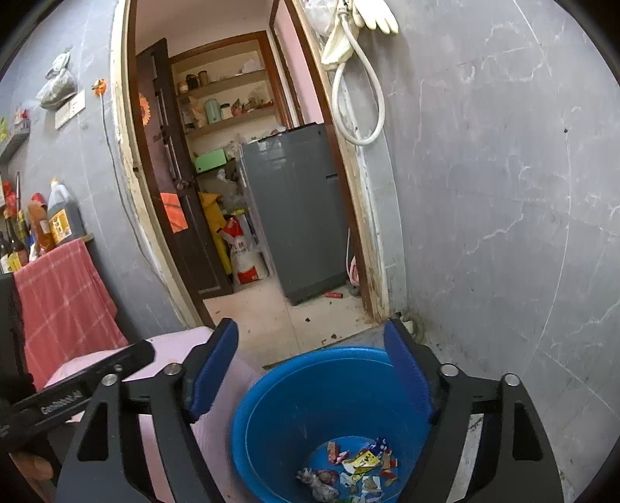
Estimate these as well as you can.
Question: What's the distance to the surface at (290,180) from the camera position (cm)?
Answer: about 106.0 centimetres

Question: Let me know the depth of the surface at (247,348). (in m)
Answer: about 1.039 metres

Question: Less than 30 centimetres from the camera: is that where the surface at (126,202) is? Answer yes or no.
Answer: no

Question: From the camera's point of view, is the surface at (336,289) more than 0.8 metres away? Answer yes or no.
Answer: yes

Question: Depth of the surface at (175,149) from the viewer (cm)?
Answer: about 124.4 centimetres

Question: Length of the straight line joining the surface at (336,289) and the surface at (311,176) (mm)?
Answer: about 620 millimetres

